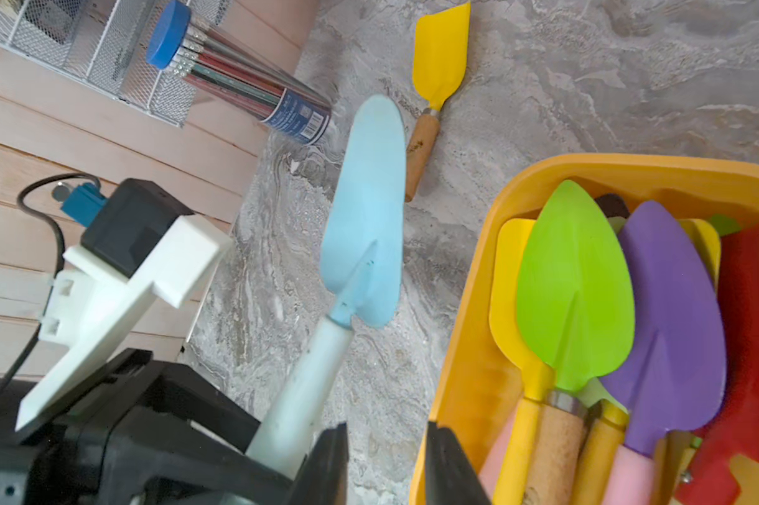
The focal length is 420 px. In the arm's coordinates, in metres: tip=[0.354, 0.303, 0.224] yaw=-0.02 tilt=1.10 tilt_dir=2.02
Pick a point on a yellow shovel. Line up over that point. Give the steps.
Yellow shovel: at (440, 50)
Going straight down, the gripper lands at: (620, 439)
Error right in the image ≈ -0.098 m
Error up in the image ≈ 0.320 m
Image right, in the arm's axes = (cos(yaw), sin(yaw)) = (cos(-0.02), sin(-0.02)) = (1.000, -0.020)
Image up, in the arm's axes = (-sin(yaw), cos(yaw)) = (0.020, 1.000)
Move = error right · image right + error up · image up = -0.098 · (1.000, -0.020) + 0.320 · (0.020, 1.000) = (-0.092, 0.322) m
Goal = tip + move = (0.354, 0.303) + (-0.092, 0.322) = (0.262, 0.625) m
Length of the move = √((-0.092)² + 0.322²) = 0.335 m
Already lined up (within 0.02 m)? 0.335 ≥ 0.02, so no
